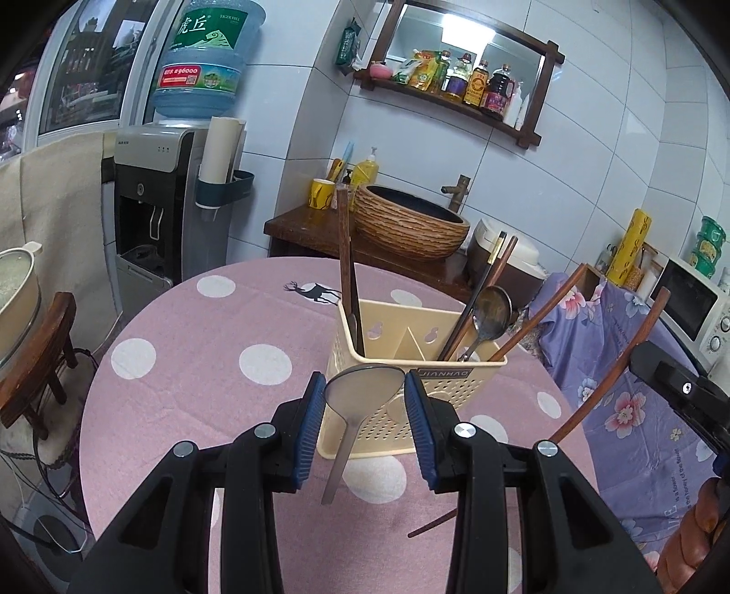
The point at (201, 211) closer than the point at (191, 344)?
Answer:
no
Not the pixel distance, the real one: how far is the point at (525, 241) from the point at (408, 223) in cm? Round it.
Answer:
34 centimetres
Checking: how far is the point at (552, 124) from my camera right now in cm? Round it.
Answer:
79 centimetres
